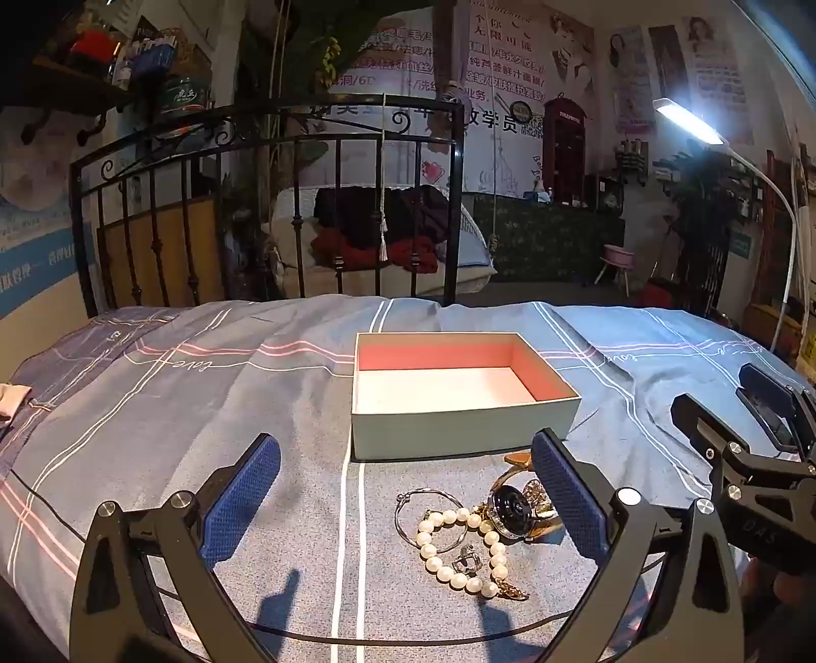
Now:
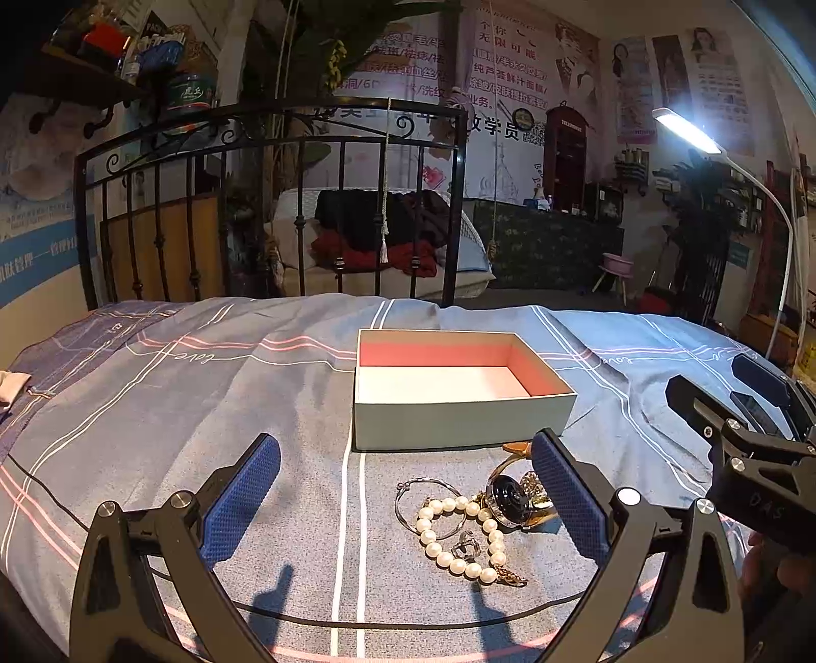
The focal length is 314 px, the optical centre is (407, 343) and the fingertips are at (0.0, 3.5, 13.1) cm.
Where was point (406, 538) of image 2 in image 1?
[406, 552]
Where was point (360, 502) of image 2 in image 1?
[359, 515]
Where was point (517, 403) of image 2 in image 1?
[521, 409]
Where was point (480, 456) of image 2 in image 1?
[482, 464]
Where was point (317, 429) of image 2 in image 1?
[315, 438]
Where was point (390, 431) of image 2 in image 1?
[389, 440]
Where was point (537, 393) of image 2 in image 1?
[541, 397]
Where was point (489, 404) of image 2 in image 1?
[491, 411]
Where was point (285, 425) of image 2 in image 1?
[282, 435]
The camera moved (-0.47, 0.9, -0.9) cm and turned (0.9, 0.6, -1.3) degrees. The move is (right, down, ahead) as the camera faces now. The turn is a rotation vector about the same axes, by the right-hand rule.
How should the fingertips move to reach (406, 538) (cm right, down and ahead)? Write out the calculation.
Match in image 1: (406, 552)
Lens distortion: too large to triangulate
Depth ≈ 17.1 cm
Right of the camera ≈ -0.1 cm
Down from the camera ≈ 12.3 cm
Offset = (right, down, depth) - fingertips = (-0.1, 12.3, 17.1) - (0.0, 3.5, 13.1) = (-0.1, 8.8, 4.0) cm
Between the fingers? no
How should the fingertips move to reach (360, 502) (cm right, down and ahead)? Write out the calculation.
Match in image 1: (359, 515)
Lens distortion: too large to triangulate
Depth ≈ 19.5 cm
Right of the camera ≈ -3.2 cm
Down from the camera ≈ 10.9 cm
Offset = (right, down, depth) - fingertips = (-3.2, 10.9, 19.5) - (0.0, 3.5, 13.1) = (-3.2, 7.4, 6.4) cm
Between the fingers? no
